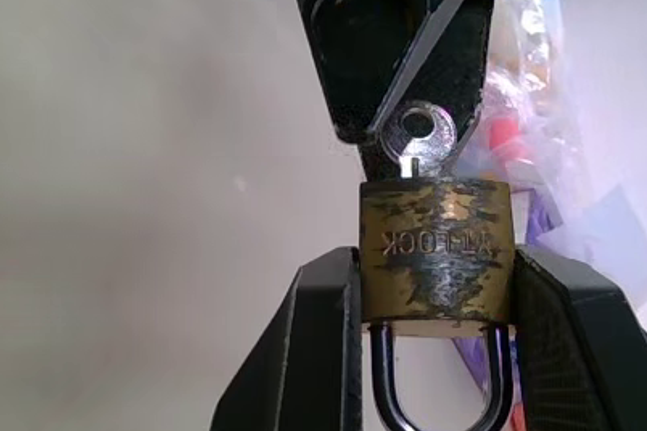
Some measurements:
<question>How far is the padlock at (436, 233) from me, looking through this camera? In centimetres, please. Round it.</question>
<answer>~10 cm</answer>
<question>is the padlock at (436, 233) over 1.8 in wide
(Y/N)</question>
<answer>N</answer>
